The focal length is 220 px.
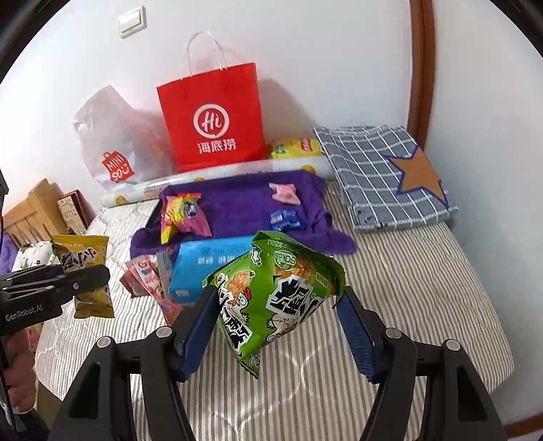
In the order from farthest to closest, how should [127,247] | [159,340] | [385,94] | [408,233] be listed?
[385,94], [127,247], [408,233], [159,340]

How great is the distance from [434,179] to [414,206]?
106 mm

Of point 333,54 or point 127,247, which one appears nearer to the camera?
point 127,247

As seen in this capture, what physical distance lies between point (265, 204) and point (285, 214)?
0.219 feet

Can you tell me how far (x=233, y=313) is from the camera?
8.7 centimetres

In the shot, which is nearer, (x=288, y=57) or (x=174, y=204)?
(x=174, y=204)

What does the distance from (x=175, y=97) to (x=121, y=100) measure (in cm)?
16.2

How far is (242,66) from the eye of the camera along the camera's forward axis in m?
0.363

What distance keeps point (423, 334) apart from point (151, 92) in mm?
798

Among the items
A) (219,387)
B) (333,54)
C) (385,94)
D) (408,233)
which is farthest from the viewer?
(385,94)

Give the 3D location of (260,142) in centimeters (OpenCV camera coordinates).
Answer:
(-2.6, -18.2, 49.1)

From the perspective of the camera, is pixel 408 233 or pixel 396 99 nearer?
pixel 408 233

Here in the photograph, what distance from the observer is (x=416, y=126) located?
0.524 metres

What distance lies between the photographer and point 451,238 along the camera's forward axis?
33.3 centimetres

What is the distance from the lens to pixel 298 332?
0.808ft

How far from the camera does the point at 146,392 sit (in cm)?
4.1

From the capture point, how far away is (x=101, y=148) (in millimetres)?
411

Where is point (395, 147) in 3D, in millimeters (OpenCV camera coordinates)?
(308, -188, 465)

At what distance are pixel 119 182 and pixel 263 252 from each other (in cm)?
58.7

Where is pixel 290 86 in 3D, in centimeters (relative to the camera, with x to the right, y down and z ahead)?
(4.9, -35.9, 50.7)

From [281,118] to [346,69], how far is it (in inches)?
9.22

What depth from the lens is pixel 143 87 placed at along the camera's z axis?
463 millimetres

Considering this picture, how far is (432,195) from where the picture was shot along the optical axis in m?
0.371
